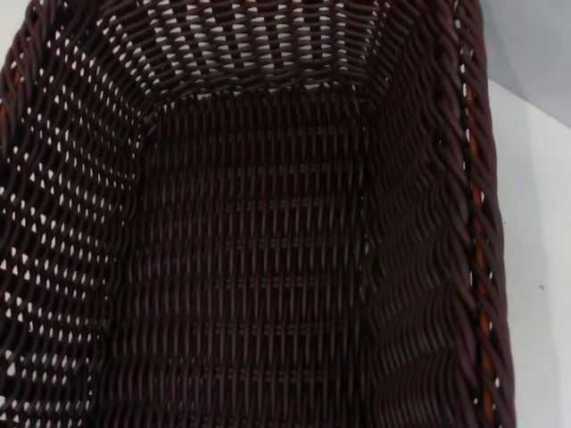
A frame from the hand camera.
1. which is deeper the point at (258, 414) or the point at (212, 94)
the point at (212, 94)
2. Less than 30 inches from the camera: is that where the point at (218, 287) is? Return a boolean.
true
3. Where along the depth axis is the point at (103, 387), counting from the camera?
11.8 inches
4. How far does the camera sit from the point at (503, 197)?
12.2 inches
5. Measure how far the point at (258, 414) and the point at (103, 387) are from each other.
3.5 inches
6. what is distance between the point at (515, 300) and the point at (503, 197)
2.3 inches
